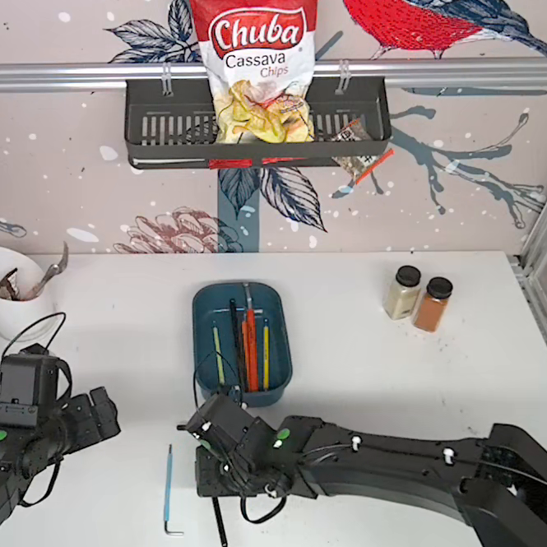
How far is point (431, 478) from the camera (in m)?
0.520
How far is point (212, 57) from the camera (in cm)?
85.1
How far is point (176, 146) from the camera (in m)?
0.948
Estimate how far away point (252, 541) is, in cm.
86.1
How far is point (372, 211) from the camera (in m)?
1.215
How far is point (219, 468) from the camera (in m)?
0.771
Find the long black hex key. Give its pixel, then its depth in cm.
(232, 301), 113.3 cm
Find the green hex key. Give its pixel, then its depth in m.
(219, 347), 1.092 m
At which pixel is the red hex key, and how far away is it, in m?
(252, 320), 1.107 m
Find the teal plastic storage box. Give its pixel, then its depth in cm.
(215, 340), 110.0 cm
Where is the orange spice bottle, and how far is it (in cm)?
(430, 316), 110.0 cm
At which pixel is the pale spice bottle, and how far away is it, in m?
(402, 295), 1.087 m
